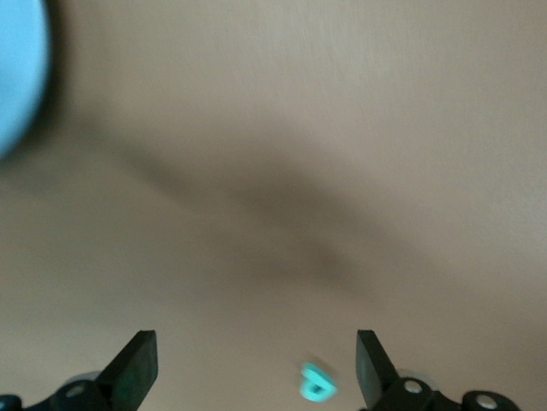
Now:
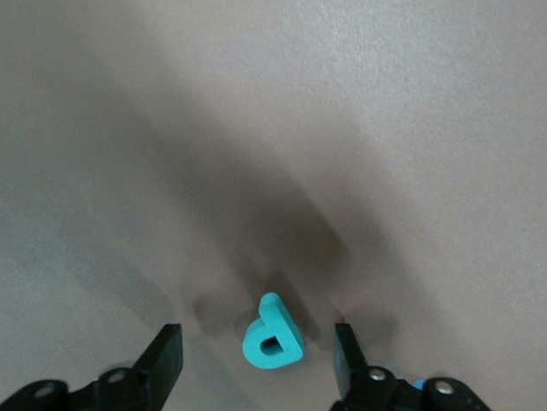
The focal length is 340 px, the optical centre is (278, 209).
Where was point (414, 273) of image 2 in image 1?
[372, 332]
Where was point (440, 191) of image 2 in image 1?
[368, 294]
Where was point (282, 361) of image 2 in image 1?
[325, 395]
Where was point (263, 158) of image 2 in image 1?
[279, 307]
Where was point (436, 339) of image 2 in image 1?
[396, 358]
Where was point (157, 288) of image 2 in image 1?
[248, 378]
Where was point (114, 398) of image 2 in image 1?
on the gripper
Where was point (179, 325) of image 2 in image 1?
on the gripper
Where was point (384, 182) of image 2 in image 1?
[339, 299]
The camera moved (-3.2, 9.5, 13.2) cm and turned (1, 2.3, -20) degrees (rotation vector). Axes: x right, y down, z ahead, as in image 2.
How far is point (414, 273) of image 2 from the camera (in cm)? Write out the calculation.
In image 1: (372, 332)
Lens distortion: small
Without the rotation = (372, 332) rotated by (-1, -2.3, 20) degrees = (310, 360)
Parallax in x = 310 - 414 = -104 px
Pixels from centre = 310 - 278 = 32 px
Depth = (focal length × move right - pixels from centre × move ahead) / parallax = (340 × (-3.2) - 32 × 13.2) / (-104) = (-1088 - 422.4) / (-104) = -1510.4 / (-104) = 14.5 cm
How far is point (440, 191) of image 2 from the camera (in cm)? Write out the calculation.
In image 1: (368, 294)
Lens distortion: small
Without the rotation = (368, 294) rotated by (-1, -2.3, 20) degrees = (319, 323)
Parallax in y = 323 - 191 = 132 px
Pixels from centre = 323 - 209 = 114 px
Depth = (focal length × move down - pixels from centre × move ahead) / parallax = (340 × 9.5 - 114 × 13.2) / 132 = (3230 - 1504.8) / 132 = 1725.2 / 132 = 13.1 cm
